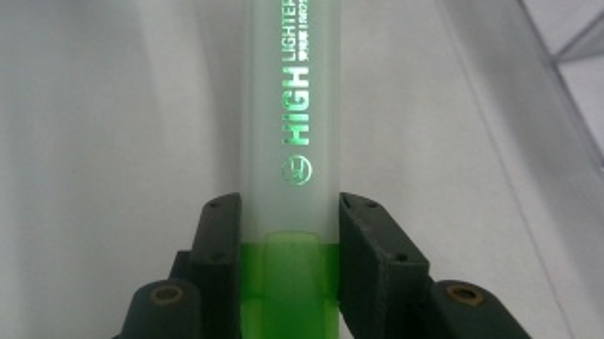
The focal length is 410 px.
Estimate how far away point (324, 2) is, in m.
0.09
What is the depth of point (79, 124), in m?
0.15
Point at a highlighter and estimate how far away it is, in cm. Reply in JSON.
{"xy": [292, 120], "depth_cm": 8.4}
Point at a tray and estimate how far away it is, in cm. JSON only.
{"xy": [603, 63], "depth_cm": 14.7}
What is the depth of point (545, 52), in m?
0.15
